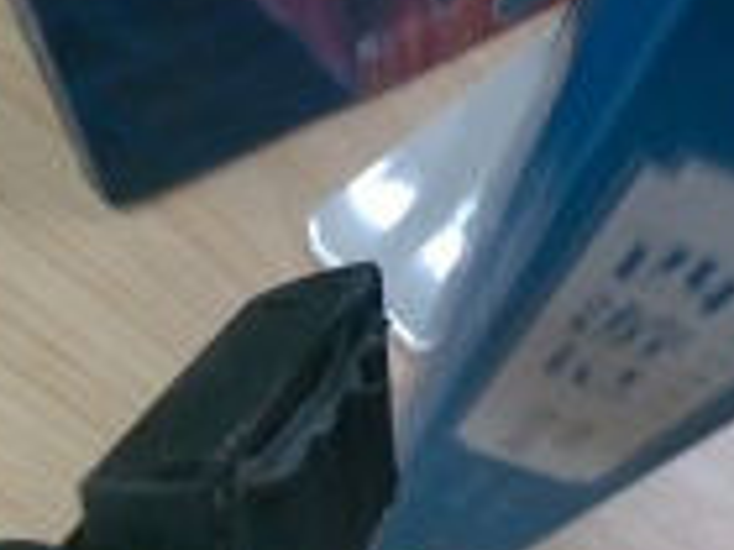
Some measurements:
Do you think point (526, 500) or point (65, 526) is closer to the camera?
point (526, 500)
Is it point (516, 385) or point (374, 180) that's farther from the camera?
point (374, 180)
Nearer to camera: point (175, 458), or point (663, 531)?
point (175, 458)
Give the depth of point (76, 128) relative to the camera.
269 mm
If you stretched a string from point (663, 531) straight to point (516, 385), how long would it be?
166 mm
